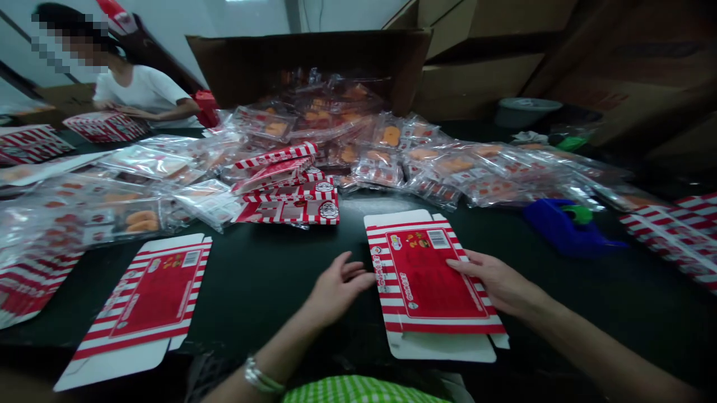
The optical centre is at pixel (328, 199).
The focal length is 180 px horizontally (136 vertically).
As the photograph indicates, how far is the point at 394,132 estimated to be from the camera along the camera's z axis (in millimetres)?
578

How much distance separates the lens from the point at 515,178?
451mm

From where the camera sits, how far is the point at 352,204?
48.1 centimetres

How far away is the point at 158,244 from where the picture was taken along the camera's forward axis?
40.6cm

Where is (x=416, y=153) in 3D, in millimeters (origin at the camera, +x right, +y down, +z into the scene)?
(274, -191, 550)

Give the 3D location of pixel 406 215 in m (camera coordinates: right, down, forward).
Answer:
(0.155, 0.040, 0.353)

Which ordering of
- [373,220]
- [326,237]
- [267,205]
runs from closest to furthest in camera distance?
[373,220], [326,237], [267,205]

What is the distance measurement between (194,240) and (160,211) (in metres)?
0.141

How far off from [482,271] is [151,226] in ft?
2.191

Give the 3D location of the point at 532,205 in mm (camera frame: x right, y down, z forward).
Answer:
(471, 18, 408)

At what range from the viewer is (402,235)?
32.1cm

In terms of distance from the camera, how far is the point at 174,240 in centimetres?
41.1

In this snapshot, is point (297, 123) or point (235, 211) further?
point (297, 123)

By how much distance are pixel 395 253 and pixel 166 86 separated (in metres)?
1.461

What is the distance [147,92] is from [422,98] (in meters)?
1.506

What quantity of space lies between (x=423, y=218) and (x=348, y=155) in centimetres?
35.7

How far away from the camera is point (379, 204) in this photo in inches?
19.11

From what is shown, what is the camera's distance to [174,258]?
0.374 metres

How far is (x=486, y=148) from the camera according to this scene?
530 mm

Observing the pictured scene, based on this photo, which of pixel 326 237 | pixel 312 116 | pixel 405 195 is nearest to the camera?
pixel 326 237

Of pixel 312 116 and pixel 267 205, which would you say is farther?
pixel 312 116

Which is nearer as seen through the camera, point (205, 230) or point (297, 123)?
point (205, 230)

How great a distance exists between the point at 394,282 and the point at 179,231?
49.5cm
